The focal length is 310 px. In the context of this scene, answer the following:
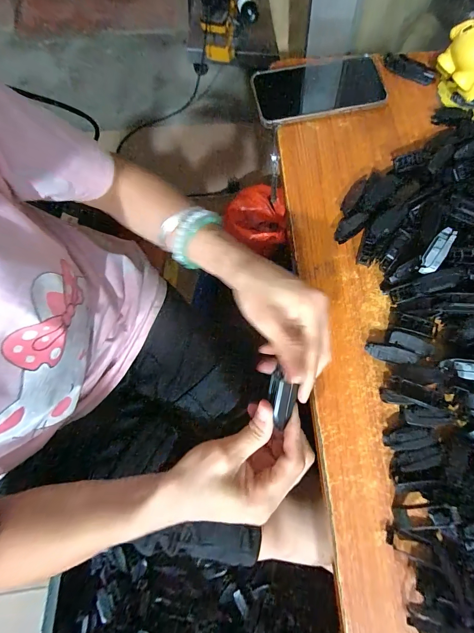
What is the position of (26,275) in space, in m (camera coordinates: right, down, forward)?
(-0.152, -0.036, 0.256)

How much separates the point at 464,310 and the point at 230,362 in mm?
324

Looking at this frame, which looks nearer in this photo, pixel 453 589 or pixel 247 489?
pixel 247 489

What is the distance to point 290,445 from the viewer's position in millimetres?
241

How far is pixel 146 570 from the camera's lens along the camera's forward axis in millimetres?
657

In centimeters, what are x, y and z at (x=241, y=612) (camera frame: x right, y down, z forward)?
(2.5, 53.4, 65.7)

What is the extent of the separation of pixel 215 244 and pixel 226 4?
1.074 metres

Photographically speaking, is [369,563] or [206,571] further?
[206,571]

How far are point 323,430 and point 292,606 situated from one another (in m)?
0.548

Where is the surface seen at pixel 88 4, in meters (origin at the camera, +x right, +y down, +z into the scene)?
(-0.623, -1.364, 1.262)

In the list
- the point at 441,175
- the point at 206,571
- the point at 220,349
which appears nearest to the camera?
the point at 441,175

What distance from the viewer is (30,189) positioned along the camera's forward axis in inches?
10.74

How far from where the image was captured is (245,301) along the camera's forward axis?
0.248 metres

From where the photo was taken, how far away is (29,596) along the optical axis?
0.906 metres

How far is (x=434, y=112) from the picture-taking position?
0.335 m

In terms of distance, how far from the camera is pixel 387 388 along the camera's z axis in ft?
0.995

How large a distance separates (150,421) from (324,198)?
365mm

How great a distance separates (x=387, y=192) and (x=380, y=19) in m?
0.701

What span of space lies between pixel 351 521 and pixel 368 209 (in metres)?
0.309

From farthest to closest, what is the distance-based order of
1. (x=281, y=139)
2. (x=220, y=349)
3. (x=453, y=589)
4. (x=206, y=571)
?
(x=206, y=571) → (x=220, y=349) → (x=281, y=139) → (x=453, y=589)

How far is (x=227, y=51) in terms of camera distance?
0.914 m

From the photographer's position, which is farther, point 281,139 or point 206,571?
point 206,571

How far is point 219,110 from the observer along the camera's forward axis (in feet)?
3.503
